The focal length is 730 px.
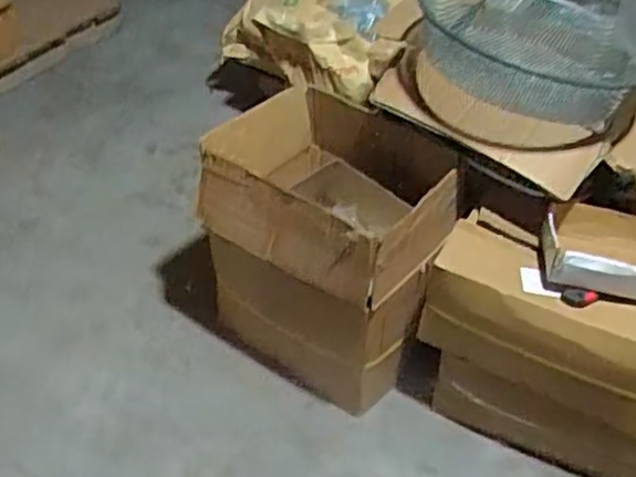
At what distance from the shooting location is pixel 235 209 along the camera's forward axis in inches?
49.76

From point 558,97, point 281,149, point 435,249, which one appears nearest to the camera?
point 558,97

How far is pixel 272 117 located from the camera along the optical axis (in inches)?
52.96

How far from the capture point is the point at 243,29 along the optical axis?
6.377ft

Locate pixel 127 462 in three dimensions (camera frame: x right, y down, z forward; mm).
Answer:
(-331, 389, 1271)

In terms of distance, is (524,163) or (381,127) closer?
(524,163)

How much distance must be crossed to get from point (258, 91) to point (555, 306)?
4.106 ft

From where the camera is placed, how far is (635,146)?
1199 mm

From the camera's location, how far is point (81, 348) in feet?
4.952

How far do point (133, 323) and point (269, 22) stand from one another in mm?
808

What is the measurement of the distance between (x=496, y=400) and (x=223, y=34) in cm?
128.0

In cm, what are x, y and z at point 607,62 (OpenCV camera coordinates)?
(50.8, -30.8, 127.8)

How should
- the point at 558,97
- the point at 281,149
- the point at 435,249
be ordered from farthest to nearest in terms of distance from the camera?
the point at 281,149
the point at 435,249
the point at 558,97

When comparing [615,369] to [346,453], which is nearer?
[615,369]

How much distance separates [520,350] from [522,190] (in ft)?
0.875

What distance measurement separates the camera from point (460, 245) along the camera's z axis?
124.7cm

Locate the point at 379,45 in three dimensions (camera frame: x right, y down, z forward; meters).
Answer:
(0.133, -0.414, 1.571)

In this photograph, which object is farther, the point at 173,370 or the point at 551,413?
the point at 173,370

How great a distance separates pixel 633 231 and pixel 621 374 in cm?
24.5

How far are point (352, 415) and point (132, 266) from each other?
67.7cm

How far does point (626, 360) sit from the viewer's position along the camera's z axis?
1.126 metres

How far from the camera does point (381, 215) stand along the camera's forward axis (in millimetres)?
1436

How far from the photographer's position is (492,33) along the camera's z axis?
1.333m
